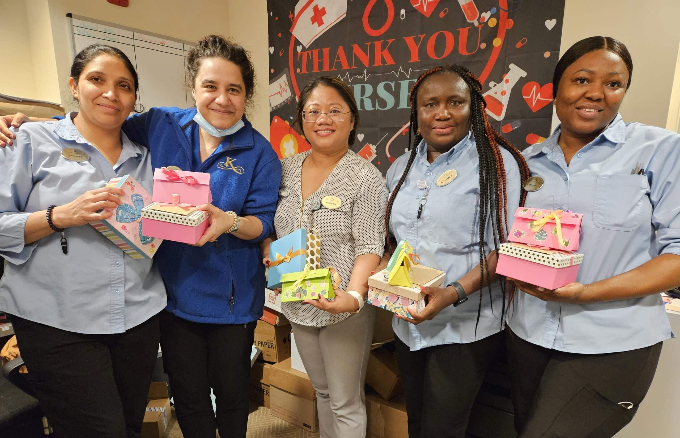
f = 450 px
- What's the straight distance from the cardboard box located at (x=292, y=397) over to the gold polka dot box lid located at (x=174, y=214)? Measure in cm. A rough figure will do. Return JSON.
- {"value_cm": 102}
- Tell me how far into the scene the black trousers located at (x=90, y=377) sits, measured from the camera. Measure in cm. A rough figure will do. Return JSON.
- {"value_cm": 100}
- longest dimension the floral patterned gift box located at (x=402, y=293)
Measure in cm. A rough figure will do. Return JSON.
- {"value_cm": 19}
